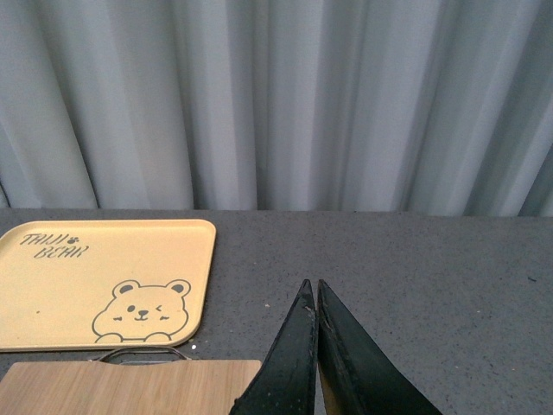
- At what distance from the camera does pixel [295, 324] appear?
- 3 in
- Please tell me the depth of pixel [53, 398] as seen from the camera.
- 12 in
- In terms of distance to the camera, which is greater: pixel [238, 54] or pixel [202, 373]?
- pixel [238, 54]
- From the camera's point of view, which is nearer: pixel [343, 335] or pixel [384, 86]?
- pixel [343, 335]
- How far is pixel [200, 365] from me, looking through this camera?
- 13 in
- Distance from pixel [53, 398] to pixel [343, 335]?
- 13 in
